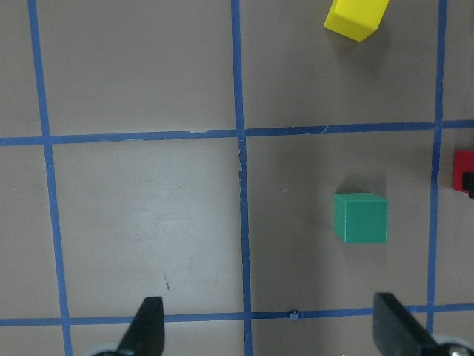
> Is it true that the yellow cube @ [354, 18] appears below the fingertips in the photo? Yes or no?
No.
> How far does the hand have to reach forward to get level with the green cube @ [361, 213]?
8.8 inches.
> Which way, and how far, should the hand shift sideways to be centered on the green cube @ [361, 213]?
4.9 inches to the right.
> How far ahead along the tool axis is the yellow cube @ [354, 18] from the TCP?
8.5 inches.
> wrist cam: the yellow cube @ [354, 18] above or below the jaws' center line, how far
8.0 inches up.
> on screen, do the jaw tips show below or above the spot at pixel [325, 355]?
Above.
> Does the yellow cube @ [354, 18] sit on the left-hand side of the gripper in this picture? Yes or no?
No.
